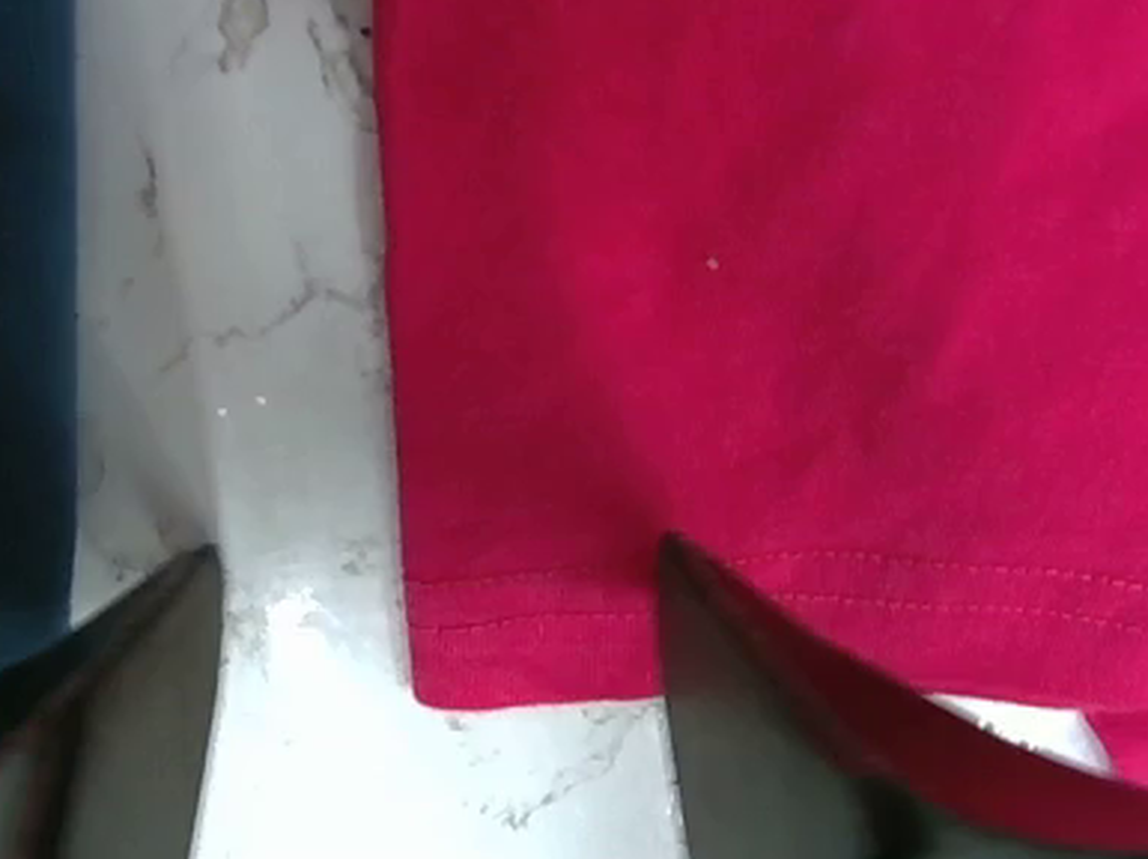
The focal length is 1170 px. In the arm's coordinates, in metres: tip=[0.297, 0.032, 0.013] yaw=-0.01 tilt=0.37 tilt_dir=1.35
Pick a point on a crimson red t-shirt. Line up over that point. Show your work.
Crimson red t-shirt: at (887, 85)
Spot straight below the gripper: (434, 557)
Error right in the image: about 0.048 m
Error up in the image: about 0.060 m
Image right, in the arm's axes = (cos(yaw), sin(yaw)) = (cos(-0.01), sin(-0.01)) = (1.000, -0.010)
Image up, in the arm's axes = (-sin(yaw), cos(yaw)) = (0.010, 1.000)
Move = error right * image right + error up * image up = 0.048 * (1.000, -0.010) + 0.060 * (0.010, 1.000) = (0.049, 0.060) m
New position = tip + move = (0.297, 0.032) + (0.049, 0.060) = (0.346, 0.092) m
Distance to move = sqrt(0.049^2 + 0.060^2) = 0.077 m
Lined up to begin with (within 0.02 m)? 0.077 >= 0.02, so no
